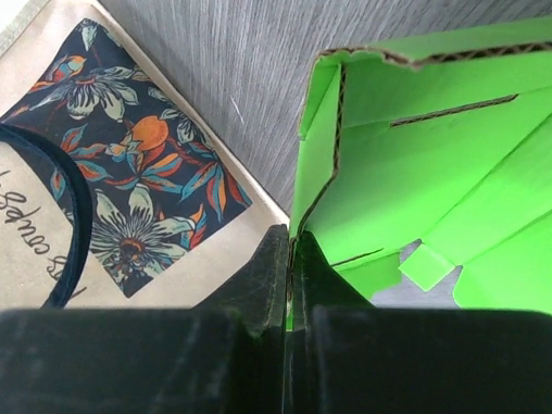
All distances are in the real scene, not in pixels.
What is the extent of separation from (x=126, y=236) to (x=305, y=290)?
28.2 cm

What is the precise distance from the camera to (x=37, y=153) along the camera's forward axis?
292 mm

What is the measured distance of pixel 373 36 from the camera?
0.502 feet

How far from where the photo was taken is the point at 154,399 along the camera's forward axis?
0.104ft

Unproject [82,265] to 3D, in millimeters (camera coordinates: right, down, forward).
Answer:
(-125, 38, 283)

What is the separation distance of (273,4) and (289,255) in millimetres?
126

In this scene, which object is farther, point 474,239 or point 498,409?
point 474,239

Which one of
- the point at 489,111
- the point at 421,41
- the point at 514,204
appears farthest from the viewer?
the point at 514,204

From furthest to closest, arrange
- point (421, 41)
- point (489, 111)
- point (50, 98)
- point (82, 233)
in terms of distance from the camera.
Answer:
point (50, 98)
point (82, 233)
point (489, 111)
point (421, 41)

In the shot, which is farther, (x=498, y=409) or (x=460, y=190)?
(x=460, y=190)

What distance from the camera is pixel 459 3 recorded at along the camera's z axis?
0.385 feet

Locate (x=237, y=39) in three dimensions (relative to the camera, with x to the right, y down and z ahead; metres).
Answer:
(-0.022, -0.094, 0.235)

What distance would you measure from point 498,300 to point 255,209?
0.780ft

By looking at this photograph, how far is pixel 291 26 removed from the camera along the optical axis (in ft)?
0.61

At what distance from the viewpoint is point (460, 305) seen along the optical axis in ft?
0.73

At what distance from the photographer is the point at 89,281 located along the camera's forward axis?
32.7 centimetres

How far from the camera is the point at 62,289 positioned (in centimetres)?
27.6

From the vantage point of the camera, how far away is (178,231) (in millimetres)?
363

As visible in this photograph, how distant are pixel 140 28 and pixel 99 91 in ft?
0.21

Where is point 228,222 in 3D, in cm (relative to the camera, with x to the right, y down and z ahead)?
(-4.1, 1.3, 37.9)

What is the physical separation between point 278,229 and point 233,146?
243 millimetres

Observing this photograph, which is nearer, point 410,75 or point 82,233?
point 410,75

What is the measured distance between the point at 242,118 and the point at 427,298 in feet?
0.58
